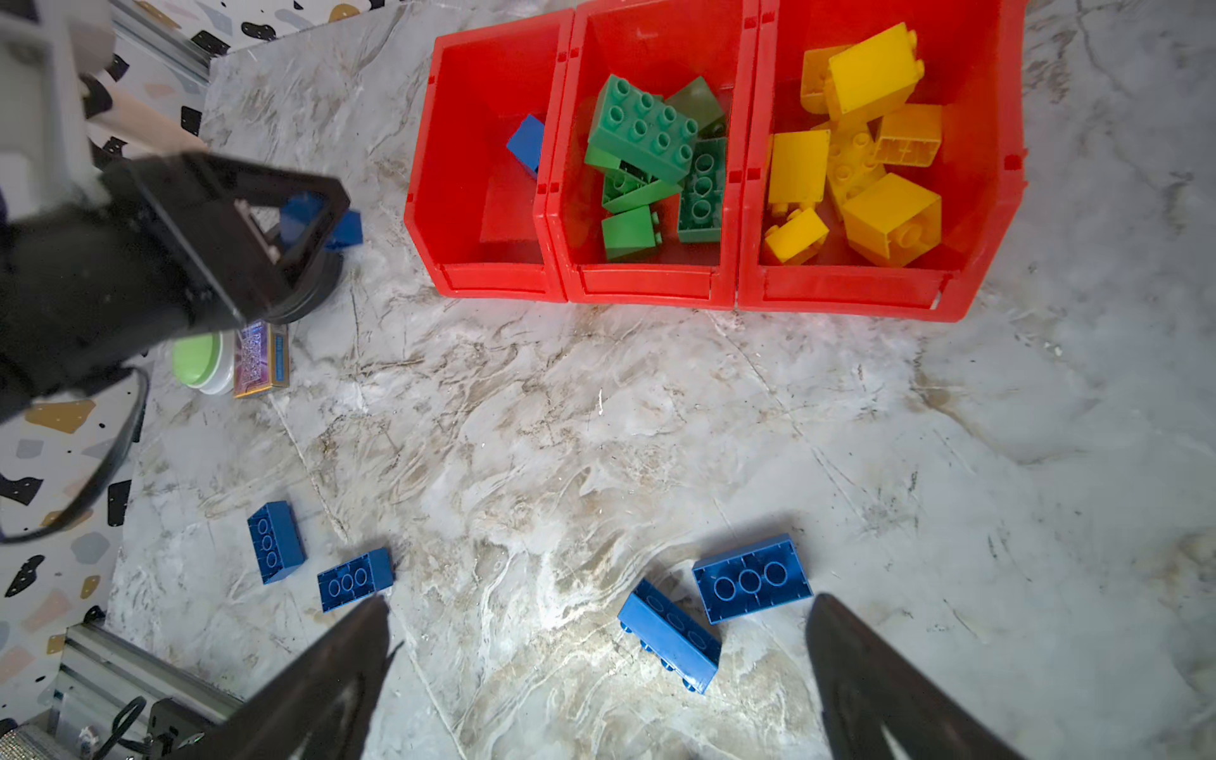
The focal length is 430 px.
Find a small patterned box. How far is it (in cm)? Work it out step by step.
Pixel: (259, 359)
Edges: (235, 359), (290, 361)
Apparent span = sqrt((290 - 235)**2 + (361 - 359)**2) = 55 px
True span ~ 6.1 cm
Distance from the camera = focal length * true span / apparent span = 430 * 6.1 / 55 = 47.7 cm
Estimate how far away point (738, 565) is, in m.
0.273
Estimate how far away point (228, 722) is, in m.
0.062
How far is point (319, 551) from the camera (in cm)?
41.2
